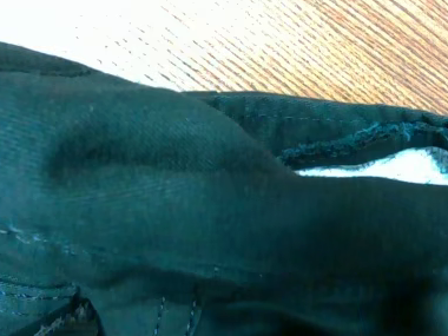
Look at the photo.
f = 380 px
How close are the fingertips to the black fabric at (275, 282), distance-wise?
~16 mm.
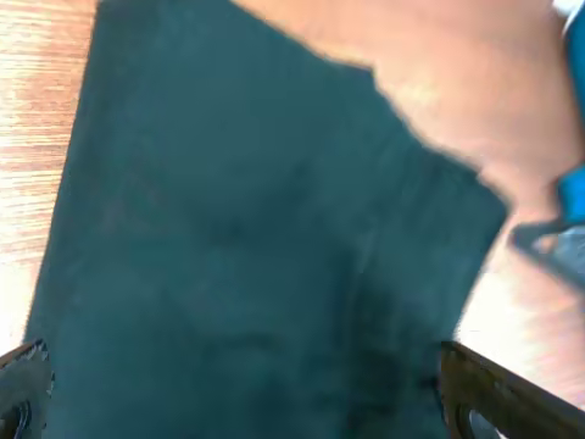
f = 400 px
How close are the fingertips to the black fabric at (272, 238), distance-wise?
~179 mm.
